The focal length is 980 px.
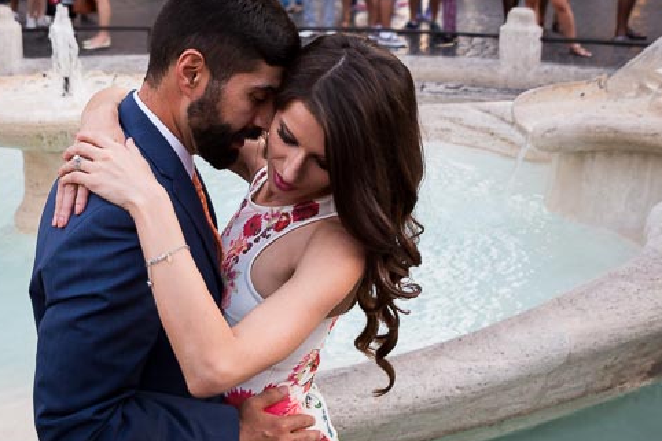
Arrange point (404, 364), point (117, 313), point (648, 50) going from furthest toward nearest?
1. point (648, 50)
2. point (404, 364)
3. point (117, 313)

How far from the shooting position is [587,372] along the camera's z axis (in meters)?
3.30

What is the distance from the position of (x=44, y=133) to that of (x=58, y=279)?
10.3 feet

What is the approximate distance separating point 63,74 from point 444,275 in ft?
7.18

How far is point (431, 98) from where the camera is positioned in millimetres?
6739

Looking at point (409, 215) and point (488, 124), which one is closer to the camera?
point (409, 215)

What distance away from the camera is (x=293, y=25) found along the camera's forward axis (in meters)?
1.55

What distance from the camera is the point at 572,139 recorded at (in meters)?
4.67

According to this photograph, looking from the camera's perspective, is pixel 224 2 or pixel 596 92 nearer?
pixel 224 2

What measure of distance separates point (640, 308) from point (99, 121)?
220cm

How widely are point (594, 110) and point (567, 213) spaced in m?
0.58

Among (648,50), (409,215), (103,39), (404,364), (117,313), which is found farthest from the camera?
(103,39)

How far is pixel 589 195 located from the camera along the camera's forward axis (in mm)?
5033

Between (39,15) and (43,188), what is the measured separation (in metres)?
6.04

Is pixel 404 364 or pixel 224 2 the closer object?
pixel 224 2

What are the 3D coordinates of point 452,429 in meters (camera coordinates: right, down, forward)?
(0.37, 0.64, 3.11)

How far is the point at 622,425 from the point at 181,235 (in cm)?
251

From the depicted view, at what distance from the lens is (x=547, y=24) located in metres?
10.8

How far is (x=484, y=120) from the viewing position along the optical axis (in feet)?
19.5

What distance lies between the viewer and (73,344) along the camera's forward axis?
132 cm

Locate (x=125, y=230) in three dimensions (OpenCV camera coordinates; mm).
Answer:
(-291, 14, 1364)

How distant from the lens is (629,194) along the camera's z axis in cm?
487

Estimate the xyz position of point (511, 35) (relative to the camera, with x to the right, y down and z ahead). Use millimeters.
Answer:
(1249, -1293, 6850)
